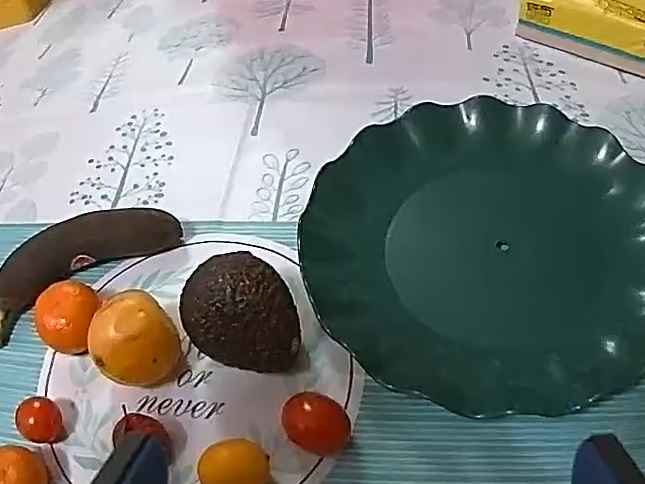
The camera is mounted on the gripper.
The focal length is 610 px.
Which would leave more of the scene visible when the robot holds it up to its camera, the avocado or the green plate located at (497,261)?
The avocado.
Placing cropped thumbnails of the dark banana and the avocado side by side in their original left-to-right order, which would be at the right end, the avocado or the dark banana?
The avocado.
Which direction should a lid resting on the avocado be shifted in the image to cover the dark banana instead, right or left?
Left.
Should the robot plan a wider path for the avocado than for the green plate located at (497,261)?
No.
